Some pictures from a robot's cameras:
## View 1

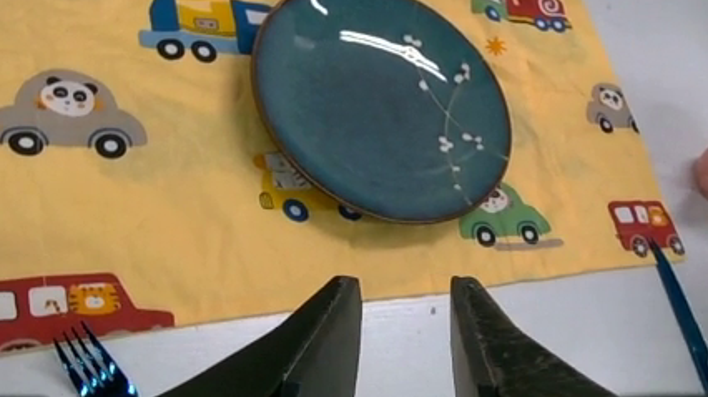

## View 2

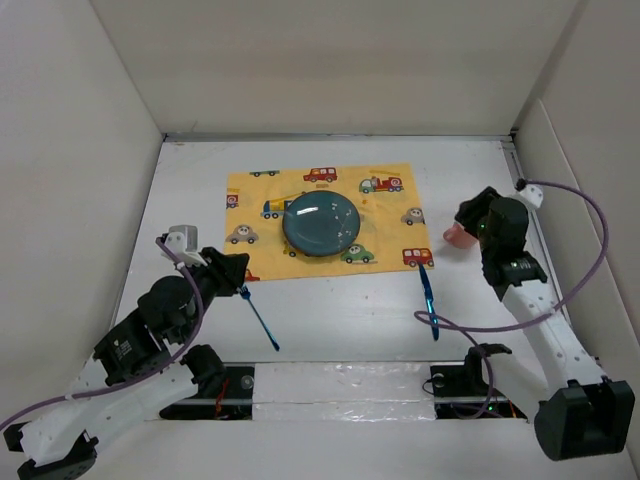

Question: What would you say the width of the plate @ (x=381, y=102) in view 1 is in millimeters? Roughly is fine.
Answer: From the image, the width of the plate @ (x=381, y=102) in view 1 is estimated at 212 millimetres.

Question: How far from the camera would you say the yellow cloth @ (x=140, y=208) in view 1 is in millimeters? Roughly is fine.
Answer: Relative to the camera, the yellow cloth @ (x=140, y=208) in view 1 sits at a depth of 397 millimetres.

